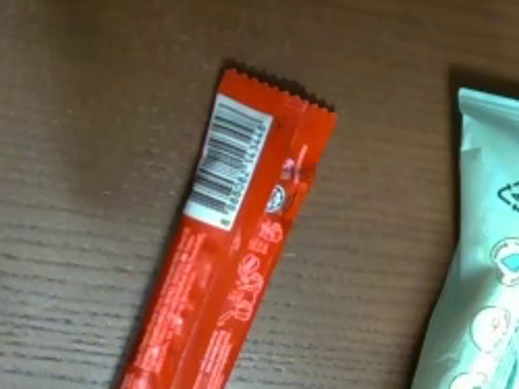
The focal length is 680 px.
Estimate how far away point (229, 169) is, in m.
0.18
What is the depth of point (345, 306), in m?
0.20
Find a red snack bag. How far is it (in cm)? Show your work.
Pixel: (266, 134)
Endpoints: (145, 325), (235, 358)
Apparent size = sqrt((235 - 145)^2 + (358 - 325)^2) = 96 px
Actual size ≈ 2.7 cm
Depth = focal length * actual size / apparent size = 680 * 2.7 / 96 = 19.1 cm
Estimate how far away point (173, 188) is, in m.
0.18
